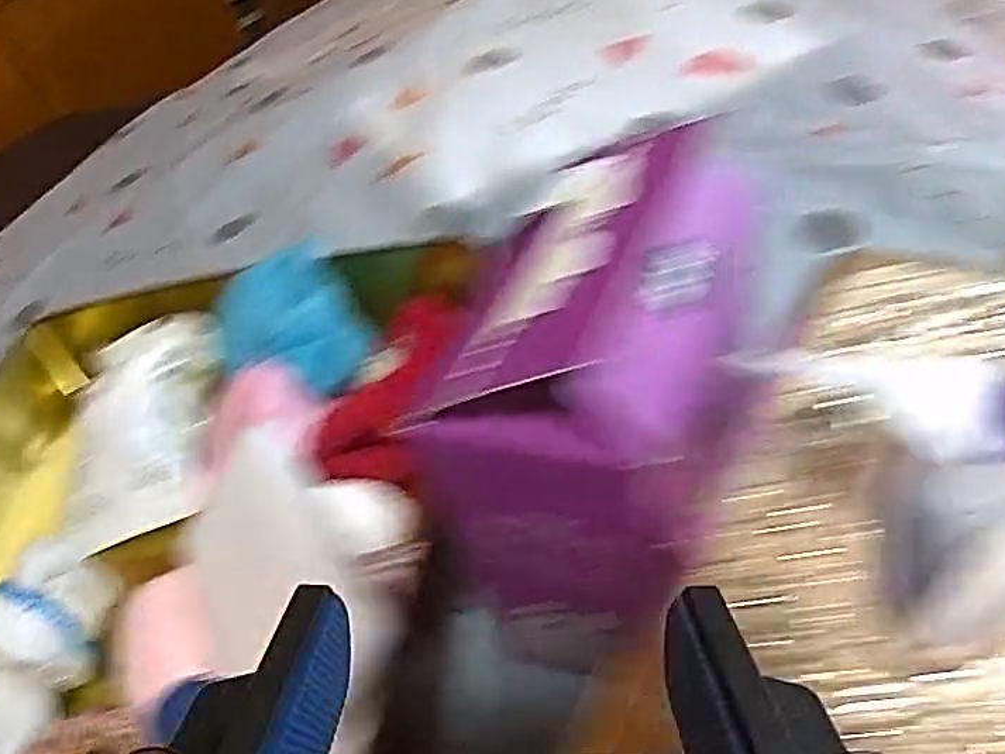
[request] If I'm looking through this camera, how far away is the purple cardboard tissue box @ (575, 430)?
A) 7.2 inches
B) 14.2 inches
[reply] A) 7.2 inches
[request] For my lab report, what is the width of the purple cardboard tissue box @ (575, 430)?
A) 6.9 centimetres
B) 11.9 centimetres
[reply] A) 6.9 centimetres
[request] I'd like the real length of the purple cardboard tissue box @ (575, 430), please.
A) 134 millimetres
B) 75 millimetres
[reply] A) 134 millimetres
